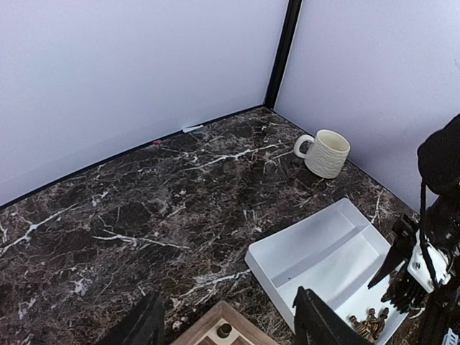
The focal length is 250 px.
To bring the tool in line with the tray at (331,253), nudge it right.
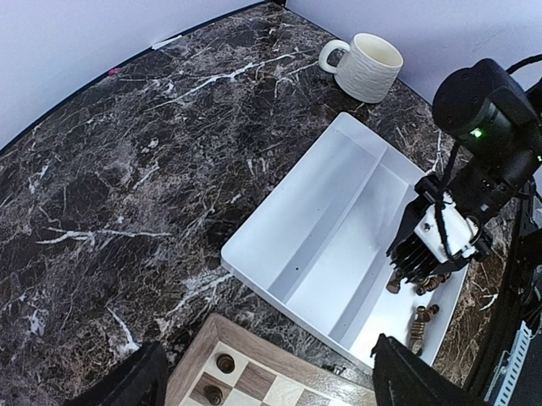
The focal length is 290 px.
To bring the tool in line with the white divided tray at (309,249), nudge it right.
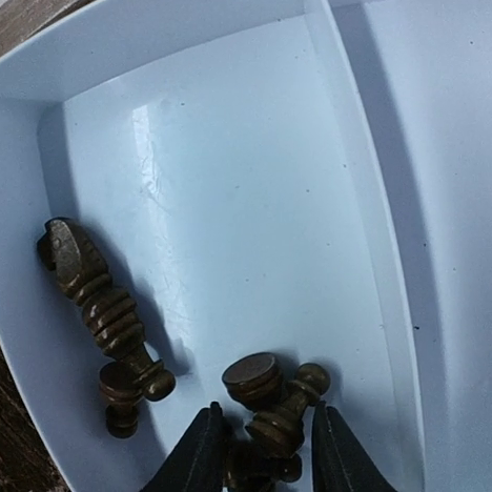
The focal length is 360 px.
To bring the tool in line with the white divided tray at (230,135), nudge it left.
